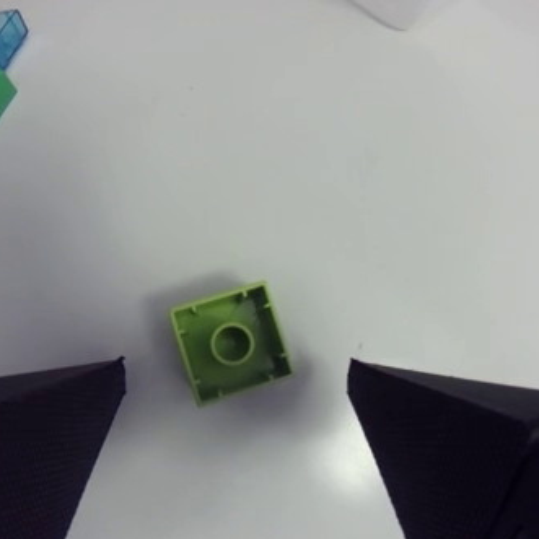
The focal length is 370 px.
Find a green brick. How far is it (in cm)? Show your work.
Position in the image: (225, 324)
Edge pixels: (183, 357), (280, 327)
Size in the image = √((280 - 183)² + (357 - 327)²) = 102 px
Real size ≈ 3.4 cm
Depth = focal length × real size / size in the image = 370 × 3.4 / 102 = 12.3 cm
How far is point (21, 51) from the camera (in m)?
0.15
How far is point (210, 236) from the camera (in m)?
0.14
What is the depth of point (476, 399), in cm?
5.2
